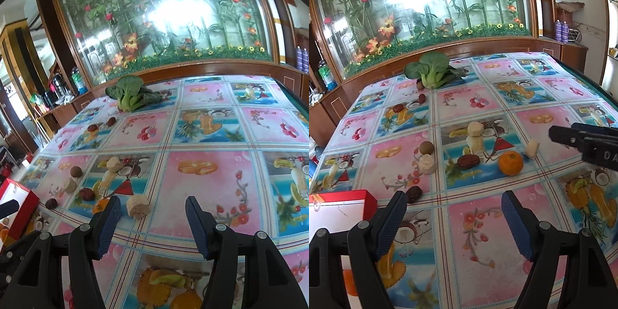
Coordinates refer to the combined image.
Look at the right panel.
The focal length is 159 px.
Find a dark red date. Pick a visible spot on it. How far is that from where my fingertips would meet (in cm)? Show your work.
Where the fingertips would meet: at (453, 194), depth ≈ 13.1 cm
Dark red date: at (468, 162), depth ≈ 20.8 cm
Ahead = object depth − fingertip depth = 20.8 − 13.1 = 7.7 cm
Right of the fingertips ≈ 2.0 cm
Down from the fingertips ≈ -2.2 cm
Total distance = √(ahead² + right² + down²) = √(7.7² + 2.0² + (-2.2)²) = 8.3 cm
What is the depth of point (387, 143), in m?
0.287
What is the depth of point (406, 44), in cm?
101.3
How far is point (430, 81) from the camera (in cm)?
38.3
